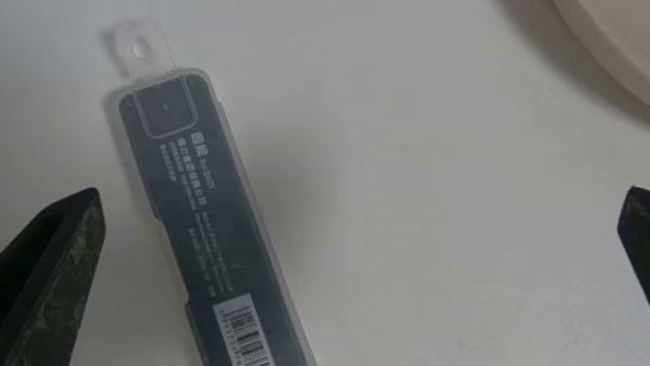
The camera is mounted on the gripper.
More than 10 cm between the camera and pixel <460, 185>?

Yes.

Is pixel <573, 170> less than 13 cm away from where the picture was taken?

No.

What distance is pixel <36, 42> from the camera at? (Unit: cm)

27.3

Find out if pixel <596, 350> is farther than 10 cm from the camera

Yes.

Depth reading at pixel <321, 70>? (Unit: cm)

27.8

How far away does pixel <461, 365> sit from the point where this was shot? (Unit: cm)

25.6

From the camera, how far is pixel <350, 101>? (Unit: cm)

27.6

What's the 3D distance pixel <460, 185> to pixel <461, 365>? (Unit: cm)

6.7

